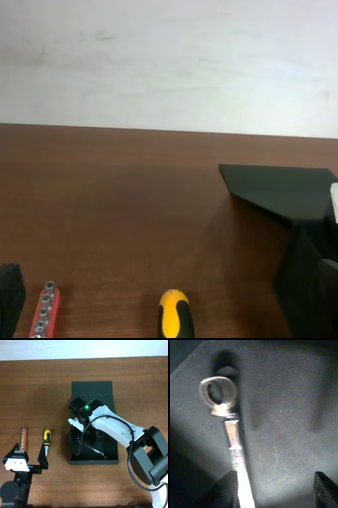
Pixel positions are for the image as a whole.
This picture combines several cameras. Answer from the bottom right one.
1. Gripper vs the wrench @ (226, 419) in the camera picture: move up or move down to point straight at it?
up
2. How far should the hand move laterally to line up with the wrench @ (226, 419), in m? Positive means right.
-0.035
